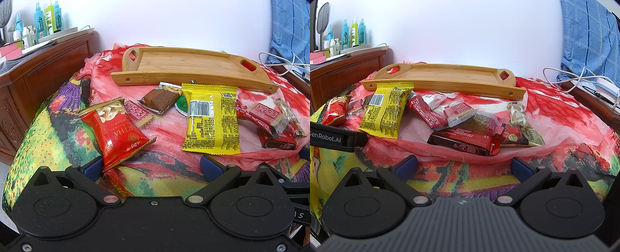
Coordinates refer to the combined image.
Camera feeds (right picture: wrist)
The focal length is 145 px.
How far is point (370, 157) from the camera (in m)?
0.142
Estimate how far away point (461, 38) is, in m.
0.627
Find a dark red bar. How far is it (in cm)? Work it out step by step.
Position in the image: (463, 143)
Opposite edges: (432, 133), (499, 149)
Size in pixels = √((499 - 432)² + (149 - 133)²) = 69 px
True size ≈ 7.8 cm
Depth = focal length · true size / size in pixels = 145 · 7.8 / 69 = 16.4 cm
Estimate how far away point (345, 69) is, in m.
0.376
